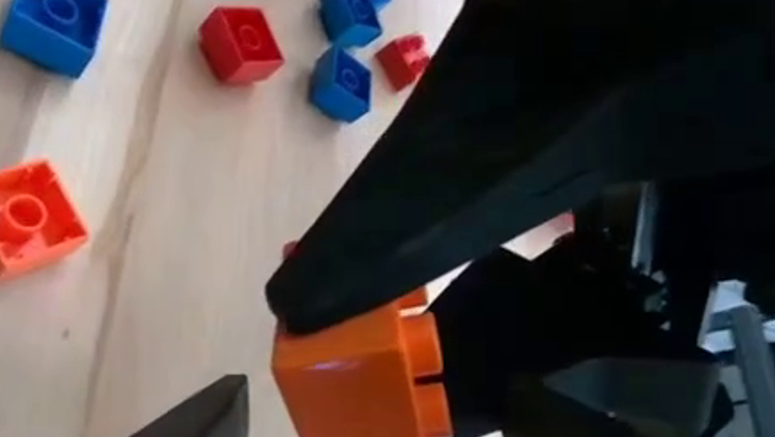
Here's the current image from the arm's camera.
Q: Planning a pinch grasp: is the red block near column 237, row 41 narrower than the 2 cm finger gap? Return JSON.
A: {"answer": false}
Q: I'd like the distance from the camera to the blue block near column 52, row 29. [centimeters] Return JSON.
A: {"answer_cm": 22.5}
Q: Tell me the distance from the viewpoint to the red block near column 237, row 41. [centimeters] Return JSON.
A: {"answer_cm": 29.0}
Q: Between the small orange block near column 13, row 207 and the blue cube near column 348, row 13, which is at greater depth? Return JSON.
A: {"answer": "blue cube"}
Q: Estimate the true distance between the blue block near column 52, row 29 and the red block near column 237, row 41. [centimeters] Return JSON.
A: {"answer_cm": 9.4}
